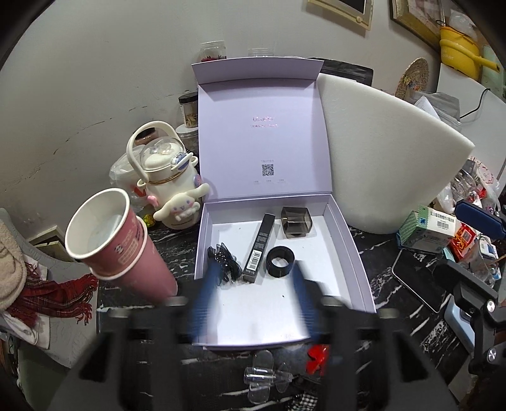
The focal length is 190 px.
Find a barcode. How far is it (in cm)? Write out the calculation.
Pixel: (253, 261)
Opposite edges: (250, 270), (257, 250)
Span in pixels = √((257 - 250)² + (270 - 250)²) = 21 px
Actual span ≈ 3.1 cm
Depth = focal length × actual span / span in pixels = 190 × 3.1 / 21 = 28.0 cm
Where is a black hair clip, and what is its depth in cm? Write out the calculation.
Pixel: (222, 256)
Opposite edges: (218, 244), (230, 279)
Span in pixels = √((230 - 218)² + (279 - 244)²) = 37 px
Actual span ≈ 5.7 cm
Depth = focal length × actual span / span in pixels = 190 × 5.7 / 37 = 29.3 cm
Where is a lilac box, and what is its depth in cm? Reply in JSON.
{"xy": [264, 144], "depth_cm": 30.6}
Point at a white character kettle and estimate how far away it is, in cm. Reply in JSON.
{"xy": [171, 181], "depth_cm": 27.0}
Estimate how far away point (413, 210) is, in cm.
26.1
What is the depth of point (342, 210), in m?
0.335
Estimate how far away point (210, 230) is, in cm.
33.3
